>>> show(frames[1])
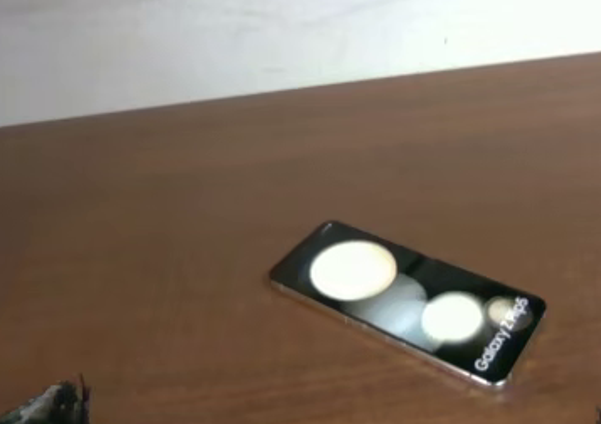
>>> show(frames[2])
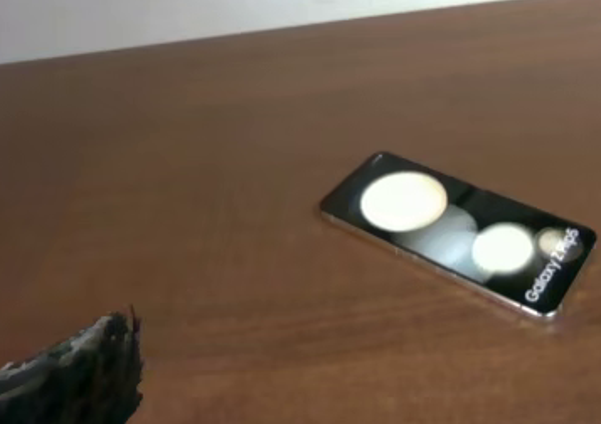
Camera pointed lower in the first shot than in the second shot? no
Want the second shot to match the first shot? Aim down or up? up
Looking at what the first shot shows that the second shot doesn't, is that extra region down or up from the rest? up
